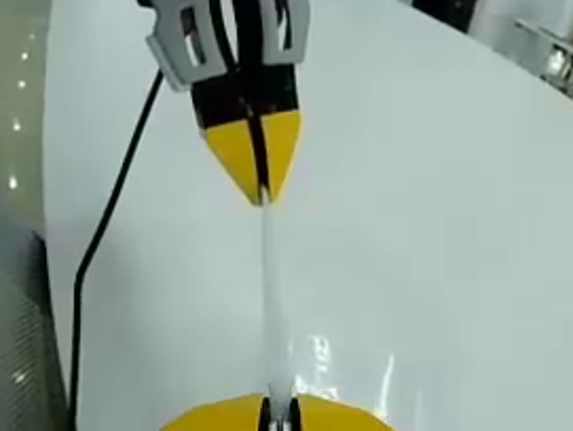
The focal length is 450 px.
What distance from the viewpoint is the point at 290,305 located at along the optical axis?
0.321 meters

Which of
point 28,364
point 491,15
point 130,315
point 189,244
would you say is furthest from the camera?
point 491,15

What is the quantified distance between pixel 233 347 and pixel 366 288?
12.1cm

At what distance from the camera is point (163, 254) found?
33.2 centimetres

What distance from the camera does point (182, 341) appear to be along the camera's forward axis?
276mm

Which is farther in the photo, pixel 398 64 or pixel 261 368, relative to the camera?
pixel 398 64

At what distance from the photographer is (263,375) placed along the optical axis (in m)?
0.270

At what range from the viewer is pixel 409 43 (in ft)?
3.301

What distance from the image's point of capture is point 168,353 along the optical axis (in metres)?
0.267

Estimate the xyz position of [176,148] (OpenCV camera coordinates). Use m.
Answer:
(-0.112, -0.067, 0.445)

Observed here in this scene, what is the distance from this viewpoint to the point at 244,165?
0.214 m

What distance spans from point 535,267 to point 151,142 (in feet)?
1.381

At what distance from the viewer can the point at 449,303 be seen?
35.2 centimetres

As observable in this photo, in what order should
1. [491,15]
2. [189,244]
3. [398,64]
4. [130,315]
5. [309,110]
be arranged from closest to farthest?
[130,315] → [189,244] → [309,110] → [398,64] → [491,15]

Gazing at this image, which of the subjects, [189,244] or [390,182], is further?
[390,182]

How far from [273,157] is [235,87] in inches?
1.53

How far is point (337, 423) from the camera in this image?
0.091m

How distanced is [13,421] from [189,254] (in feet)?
0.594

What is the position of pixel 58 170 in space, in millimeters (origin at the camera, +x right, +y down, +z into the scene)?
(-213, -40, 378)

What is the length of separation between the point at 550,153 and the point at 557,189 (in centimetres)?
13.9

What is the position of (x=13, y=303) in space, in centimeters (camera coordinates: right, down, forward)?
(-18.6, 6.3, 26.3)

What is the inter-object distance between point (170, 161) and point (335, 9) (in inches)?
35.48

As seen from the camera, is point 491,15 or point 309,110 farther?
point 491,15
